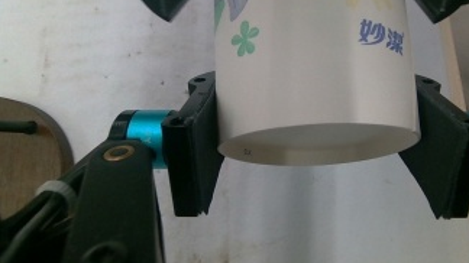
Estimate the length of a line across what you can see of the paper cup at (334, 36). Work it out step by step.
Physical span ≈ 4.5 cm
Opposite edges: (216, 43), (408, 33)
Span in pixels = √((408 − 216)² + (43 − 33)²) = 192 px
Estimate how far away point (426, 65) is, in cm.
20.2
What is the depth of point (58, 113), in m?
0.196
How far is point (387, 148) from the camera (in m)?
0.083
